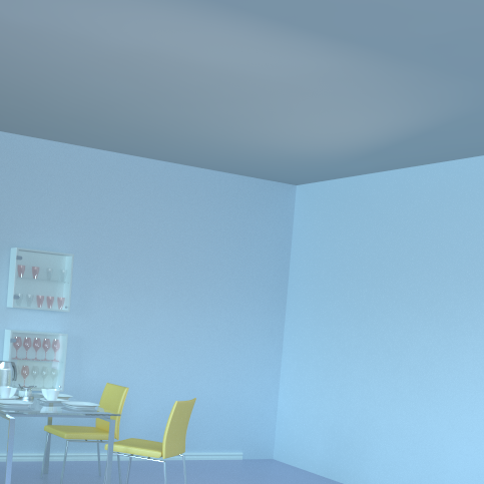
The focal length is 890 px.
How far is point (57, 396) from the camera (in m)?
6.180
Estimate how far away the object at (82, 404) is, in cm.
576.3
